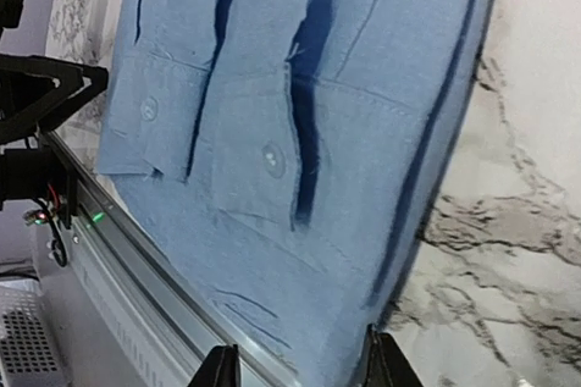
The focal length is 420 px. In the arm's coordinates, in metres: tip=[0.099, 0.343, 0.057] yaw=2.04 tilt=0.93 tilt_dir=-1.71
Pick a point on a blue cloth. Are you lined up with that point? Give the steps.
Blue cloth: pixel (308, 6)
Spot straight below the gripper: (383, 320)
Error right in the image: about -0.028 m
Error up in the image: about 0.103 m
Image right, in the arm's axes = (cos(yaw), sin(yaw)) = (cos(2.04), sin(2.04)) = (-0.452, 0.892)
Image up, in the arm's axes = (-sin(yaw), cos(yaw)) = (-0.892, -0.452)
Move = error right * image right + error up * image up = -0.028 * (-0.452, 0.892) + 0.103 * (-0.892, -0.452) = (-0.079, -0.072) m
New position = tip + move = (0.099, 0.343) + (-0.079, -0.072) = (0.020, 0.271) m
Length of the move = sqrt((-0.079)^2 + (-0.072)^2) = 0.107 m
Lined up (within 0.02 m)? 0.107 >= 0.02, so no
